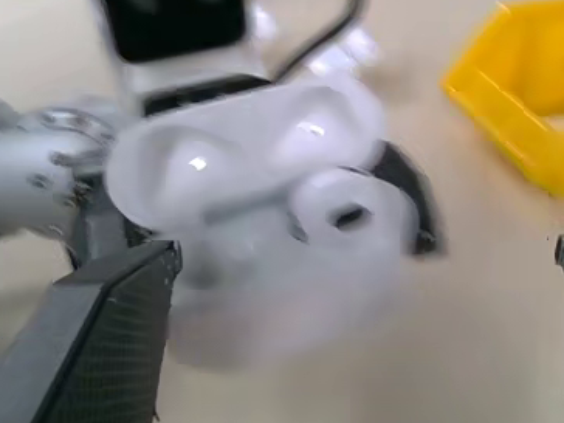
| closer: the spot at pixel (34, 182) or the spot at pixel (307, 268) | The spot at pixel (307, 268). |
| 3D dist the spot at pixel (34, 182) to the spot at pixel (543, 8) | 30.8 centimeters. |
| camera-nearest of the spot at pixel (347, 318) and the spot at pixel (219, 11) | The spot at pixel (347, 318). |
| the spot at pixel (347, 318) to the spot at pixel (219, 11) straight line | 10.2 centimeters. |
| the spot at pixel (543, 8) observed depth | 36.8 centimeters. |
| depth reading for the spot at pixel (220, 253) | 12.2 centimeters. |
